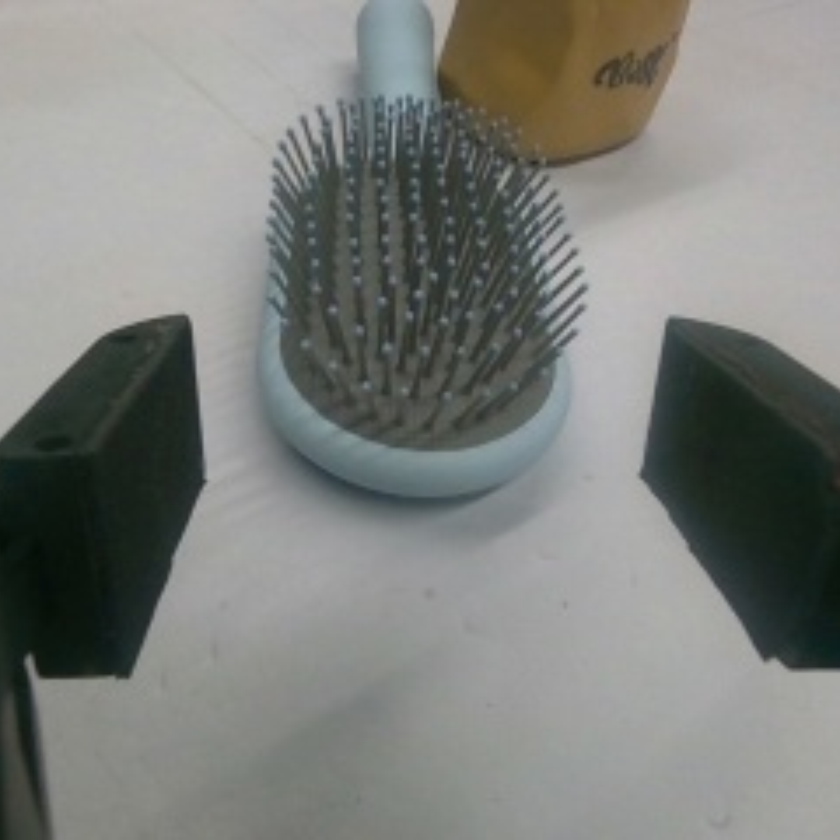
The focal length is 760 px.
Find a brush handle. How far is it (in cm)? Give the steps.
Pixel: (397, 43)
Opposite edges: (358, 50), (432, 50)
Size in the image = 432 − 358 = 74 px
Physical size ≈ 2.6 cm
Depth = focal length × physical size / size in the image = 760 × 2.6 / 74 = 26.7 cm
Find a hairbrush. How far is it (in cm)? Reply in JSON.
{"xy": [428, 288], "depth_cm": 16.0}
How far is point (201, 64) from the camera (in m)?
0.299
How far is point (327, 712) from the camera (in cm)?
13.3
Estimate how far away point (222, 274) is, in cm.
21.1
